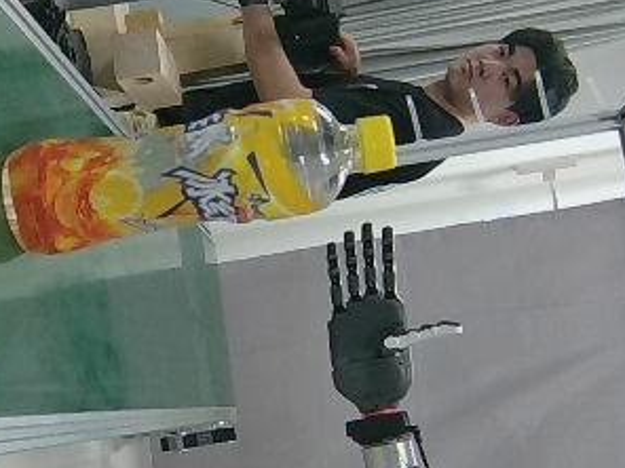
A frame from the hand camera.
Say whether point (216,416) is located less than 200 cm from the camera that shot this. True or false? True
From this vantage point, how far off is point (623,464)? 167.6 cm
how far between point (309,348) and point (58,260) 114.1 cm
